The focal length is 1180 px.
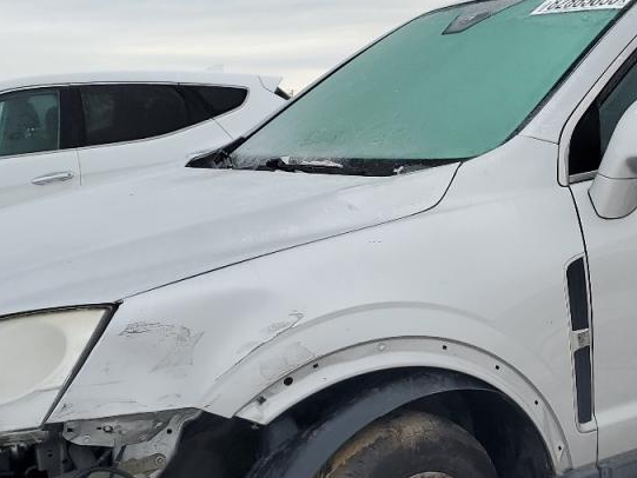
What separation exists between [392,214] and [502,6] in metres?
1.30

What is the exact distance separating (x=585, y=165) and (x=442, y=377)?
0.73 m

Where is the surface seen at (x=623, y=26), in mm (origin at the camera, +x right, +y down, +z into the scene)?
(842, -590, 3233)

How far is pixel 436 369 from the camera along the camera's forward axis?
110 inches

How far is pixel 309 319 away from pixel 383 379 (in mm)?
263

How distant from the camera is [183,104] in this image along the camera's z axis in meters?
9.02

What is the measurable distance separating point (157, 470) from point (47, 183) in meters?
6.23

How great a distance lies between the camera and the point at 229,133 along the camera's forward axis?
29.8 feet

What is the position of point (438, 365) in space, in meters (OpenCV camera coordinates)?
(0.28, 0.29, 2.73)

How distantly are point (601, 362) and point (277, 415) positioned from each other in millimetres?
929

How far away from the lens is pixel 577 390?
9.70ft

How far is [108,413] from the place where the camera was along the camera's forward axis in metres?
2.46

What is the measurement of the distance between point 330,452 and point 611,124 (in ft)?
4.09

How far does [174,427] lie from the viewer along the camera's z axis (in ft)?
8.19

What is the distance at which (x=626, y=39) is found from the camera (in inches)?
126

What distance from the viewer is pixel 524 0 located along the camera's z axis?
377cm

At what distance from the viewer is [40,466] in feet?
8.43

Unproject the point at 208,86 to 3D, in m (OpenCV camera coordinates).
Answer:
(-0.80, -1.13, 9.14)
